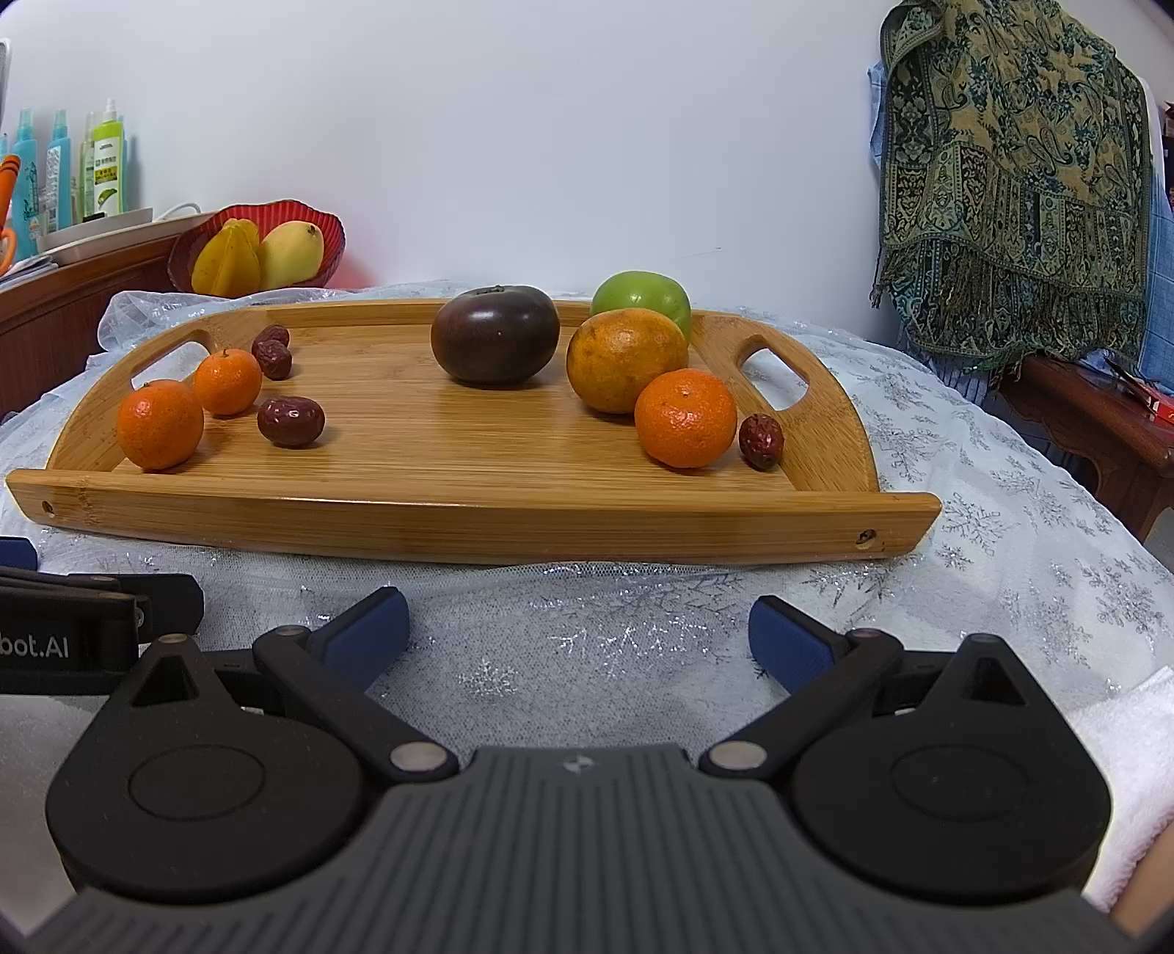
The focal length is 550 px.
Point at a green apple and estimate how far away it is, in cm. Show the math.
Position in the image: (629, 289)
Edges: (598, 287), (690, 312)
Apparent size = √((690 − 598)² + (312 − 287)²) = 95 px
Real size ≈ 5.2 cm
Depth = focal length × real size / apparent size = 550 × 5.2 / 95 = 30.1 cm
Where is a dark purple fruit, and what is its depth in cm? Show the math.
Position in the image: (491, 336)
Edges: (495, 286), (495, 384)
Apparent size = 384 − 286 = 98 px
Real size ≈ 4.9 cm
Depth = focal length × real size / apparent size = 550 × 4.9 / 98 = 27.5 cm
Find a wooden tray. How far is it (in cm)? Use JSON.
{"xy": [422, 465], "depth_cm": 20.3}
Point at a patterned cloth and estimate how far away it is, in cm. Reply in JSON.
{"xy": [1004, 190], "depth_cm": 49.2}
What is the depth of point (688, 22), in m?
0.514
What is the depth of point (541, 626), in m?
0.151
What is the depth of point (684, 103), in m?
0.573
